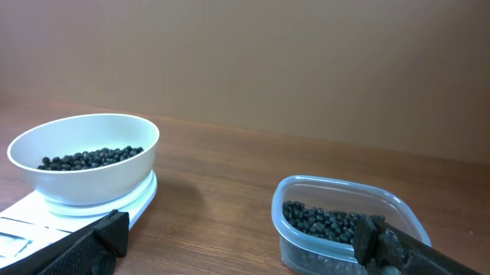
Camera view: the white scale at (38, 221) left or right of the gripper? left
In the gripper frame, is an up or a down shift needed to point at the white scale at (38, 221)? down
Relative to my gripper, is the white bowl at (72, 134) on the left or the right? left
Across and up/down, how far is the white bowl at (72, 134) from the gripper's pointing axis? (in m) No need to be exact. 0.26 to the left, then 0.08 down
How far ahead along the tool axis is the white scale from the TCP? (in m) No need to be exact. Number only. 0.15
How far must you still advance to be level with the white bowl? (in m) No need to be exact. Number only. 0.26
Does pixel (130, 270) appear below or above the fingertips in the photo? below
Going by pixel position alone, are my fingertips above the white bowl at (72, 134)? no
